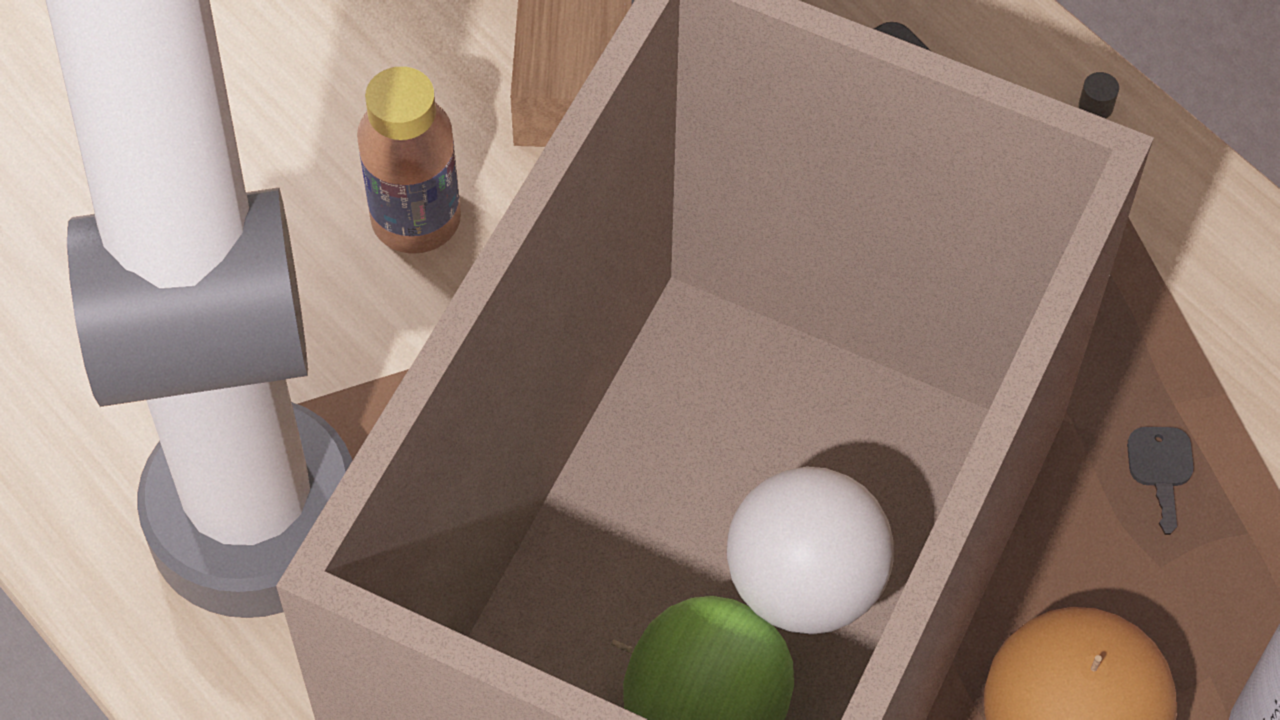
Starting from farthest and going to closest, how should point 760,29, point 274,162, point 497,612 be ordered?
point 274,162, point 497,612, point 760,29

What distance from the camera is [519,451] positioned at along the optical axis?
1.02m

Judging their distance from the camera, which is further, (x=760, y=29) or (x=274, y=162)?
(x=274, y=162)

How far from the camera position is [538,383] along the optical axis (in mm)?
1005

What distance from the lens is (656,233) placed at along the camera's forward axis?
1091 millimetres

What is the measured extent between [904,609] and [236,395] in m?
0.27

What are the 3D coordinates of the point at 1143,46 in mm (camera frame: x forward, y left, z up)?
(2377, -476, 297)

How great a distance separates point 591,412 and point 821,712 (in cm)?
17.0

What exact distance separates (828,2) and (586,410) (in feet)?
0.88

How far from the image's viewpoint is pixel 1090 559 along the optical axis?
1086 millimetres

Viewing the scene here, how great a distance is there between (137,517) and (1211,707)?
467mm

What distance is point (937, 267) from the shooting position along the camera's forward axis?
104.4cm

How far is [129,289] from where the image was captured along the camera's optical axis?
890 millimetres

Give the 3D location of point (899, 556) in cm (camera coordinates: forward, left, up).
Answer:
(108.3, -11.2, -8.5)

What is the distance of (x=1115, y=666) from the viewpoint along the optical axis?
0.99 meters

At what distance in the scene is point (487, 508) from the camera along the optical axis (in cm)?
100.8

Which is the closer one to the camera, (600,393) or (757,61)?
(757,61)
